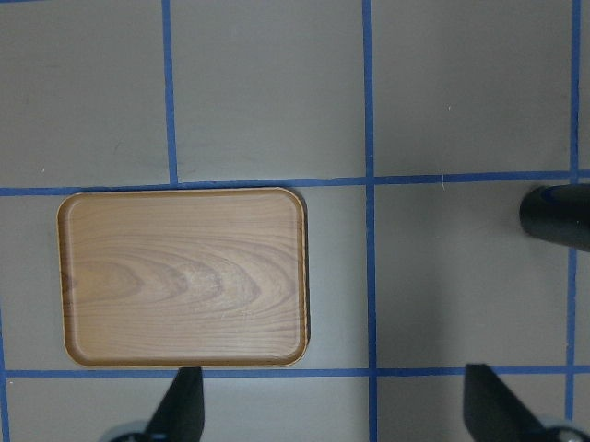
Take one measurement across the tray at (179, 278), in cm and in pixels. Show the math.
True size ≈ 31.2 cm
Edges: (62, 282), (305, 275)
Size in the image = √((305 - 62)² + (282 - 275)²) = 243 px
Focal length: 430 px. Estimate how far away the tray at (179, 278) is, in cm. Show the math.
Depth = focal length × true size / size in the image = 430 × 31.2 / 243 = 55.2 cm
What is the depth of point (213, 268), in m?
0.536
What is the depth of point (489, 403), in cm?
12.8
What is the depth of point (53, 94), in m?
0.533
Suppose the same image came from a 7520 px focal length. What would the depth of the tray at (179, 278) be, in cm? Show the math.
Depth = focal length × true size / size in the image = 7520 × 31.2 / 243 = 965.5 cm
